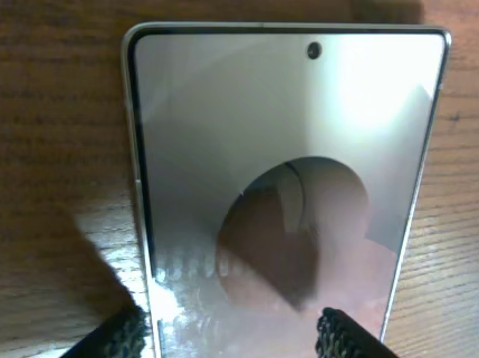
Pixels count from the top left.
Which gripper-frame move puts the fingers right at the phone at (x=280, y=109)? The move is 0.012 meters right, 0.055 meters up and 0.008 meters forward.
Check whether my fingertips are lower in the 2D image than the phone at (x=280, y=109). Yes.
